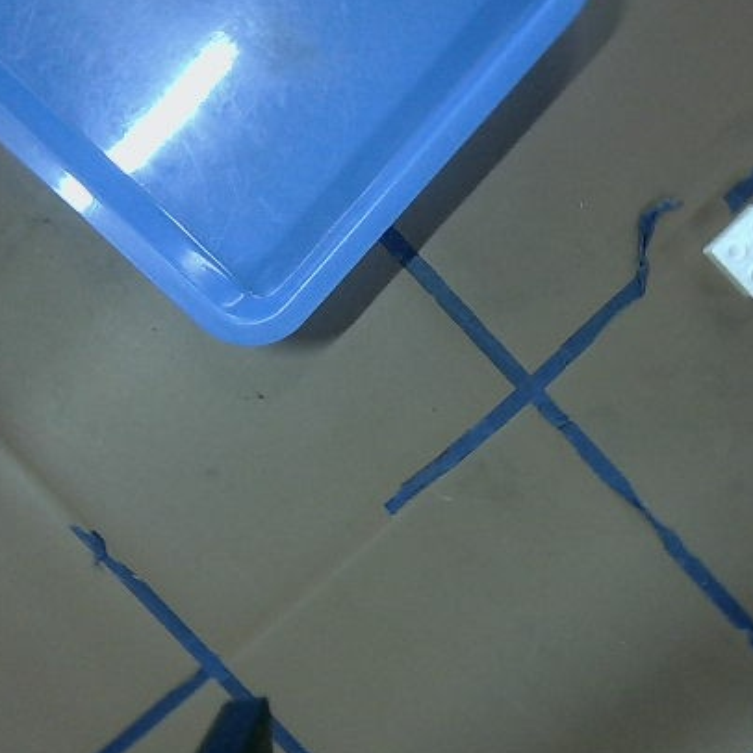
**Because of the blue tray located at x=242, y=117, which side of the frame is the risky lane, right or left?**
Left

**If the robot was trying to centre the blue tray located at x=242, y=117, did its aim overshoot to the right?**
Yes

